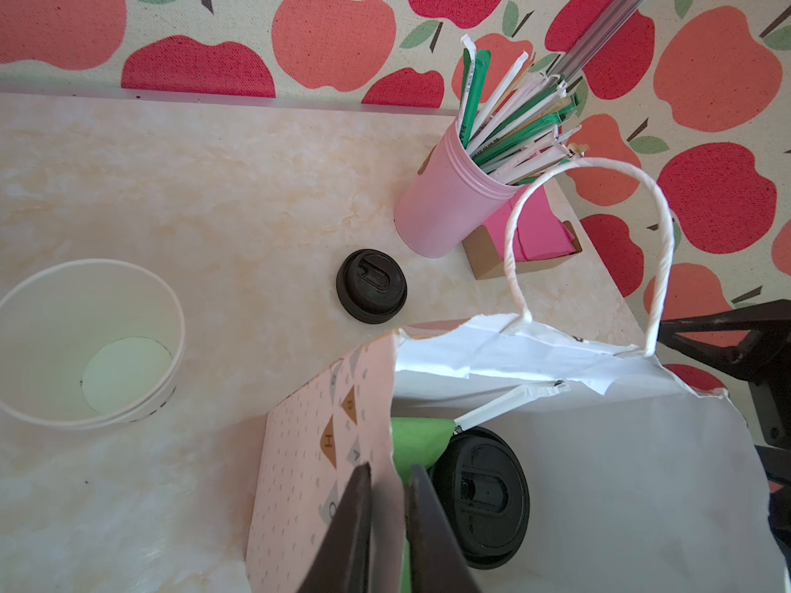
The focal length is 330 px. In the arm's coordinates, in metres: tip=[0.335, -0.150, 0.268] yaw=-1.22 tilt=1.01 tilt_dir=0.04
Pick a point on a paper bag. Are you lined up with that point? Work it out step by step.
Paper bag: pixel (311, 461)
Where the gripper would land if it went straight down: (390, 478)
Gap right in the image ≈ -0.008 m
Gap up in the image ≈ 0.006 m
Image right, in the arm's axes = (cos(yaw), sin(yaw)) = (cos(-1.22), sin(-1.22)) = (0.344, -0.939)
Image up, in the arm's axes = (-sin(yaw), cos(yaw)) = (0.939, 0.344)
Move = gap right × image right + gap up × image up = -0.008 × (0.344, -0.939) + 0.006 × (0.939, 0.344) = (0.003, 0.010) m
Target = tip + move = (0.335, -0.150) + (0.003, 0.010) = (0.338, -0.140) m
Length of the move = √(0.003² + 0.010²) = 0.010 m
Lined up (within 0.02 m)? 0.010 < 0.02, so yes
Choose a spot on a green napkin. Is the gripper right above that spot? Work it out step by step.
Green napkin: pixel (418, 441)
Where the gripper would land if it went straight down: (390, 478)
Gap right in the image ≈ 0.075 m
Gap up in the image ≈ 0.018 m
Image right, in the arm's axes = (cos(yaw), sin(yaw)) = (cos(-1.22), sin(-1.22)) = (0.344, -0.939)
Image up, in the arm's axes = (-sin(yaw), cos(yaw)) = (0.939, 0.344)
Move = gap right × image right + gap up × image up = 0.075 × (0.344, -0.939) + 0.018 × (0.939, 0.344) = (0.043, -0.064) m
Target = tip + move = (0.335, -0.150) + (0.043, -0.064) = (0.378, -0.214) m
Length of the move = √(0.043² + (-0.064)²) = 0.077 m
Lined up (within 0.02 m)? 0.077 ≥ 0.02, so no
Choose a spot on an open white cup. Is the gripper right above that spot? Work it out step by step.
Open white cup: pixel (80, 344)
Where the gripper would land if it went straight down: (390, 478)
Gap right in the image ≈ -0.150 m
Gap up in the image ≈ 0.079 m
Image right, in the arm's axes = (cos(yaw), sin(yaw)) = (cos(-1.22), sin(-1.22)) = (0.344, -0.939)
Image up, in the arm's axes = (-sin(yaw), cos(yaw)) = (0.939, 0.344)
Move = gap right × image right + gap up × image up = -0.150 × (0.344, -0.939) + 0.079 × (0.939, 0.344) = (0.023, 0.168) m
Target = tip + move = (0.335, -0.150) + (0.023, 0.168) = (0.358, 0.018) m
Length of the move = √(0.023² + 0.168²) = 0.170 m
Lined up (within 0.02 m)? 0.170 ≥ 0.02, so no
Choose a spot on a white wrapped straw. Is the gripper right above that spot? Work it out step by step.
White wrapped straw: pixel (512, 401)
Where the gripper would land if it went straight down: (390, 478)
Gap right in the image ≈ 0.121 m
Gap up in the image ≈ 0.040 m
Image right, in the arm's axes = (cos(yaw), sin(yaw)) = (cos(-1.22), sin(-1.22)) = (0.344, -0.939)
Image up, in the arm's axes = (-sin(yaw), cos(yaw)) = (0.939, 0.344)
Move = gap right × image right + gap up × image up = 0.121 × (0.344, -0.939) + 0.040 × (0.939, 0.344) = (0.079, -0.100) m
Target = tip + move = (0.335, -0.150) + (0.079, -0.100) = (0.414, -0.250) m
Length of the move = √(0.079² + (-0.100)²) = 0.127 m
Lined up (within 0.02 m)? 0.127 ≥ 0.02, so no
